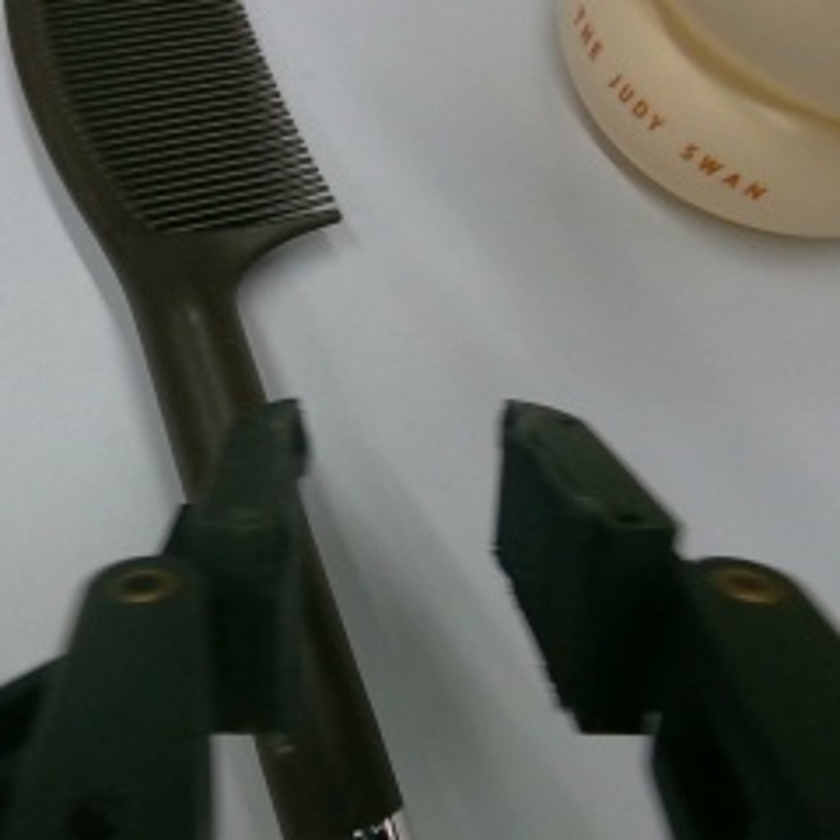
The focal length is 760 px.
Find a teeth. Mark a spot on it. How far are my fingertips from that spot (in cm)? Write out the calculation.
Where the fingertips would meet: at (398, 463), depth ≈ 11.2 cm
Teeth: at (173, 99), depth ≈ 16.0 cm
Forward = object depth − fingertip depth = 16.0 − 11.2 = 4.8 cm
Right of the fingertips ≈ -4.4 cm
Down from the fingertips ≈ -7.4 cm
Straight-line distance = √(forward² + right² + down²) = √(4.8² + (-4.4)² + (-7.4)²) = 9.9 cm
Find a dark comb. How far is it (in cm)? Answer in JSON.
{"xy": [187, 169], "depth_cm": 15.5}
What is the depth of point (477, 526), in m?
0.142
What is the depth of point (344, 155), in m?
0.165
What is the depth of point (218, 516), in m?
0.076
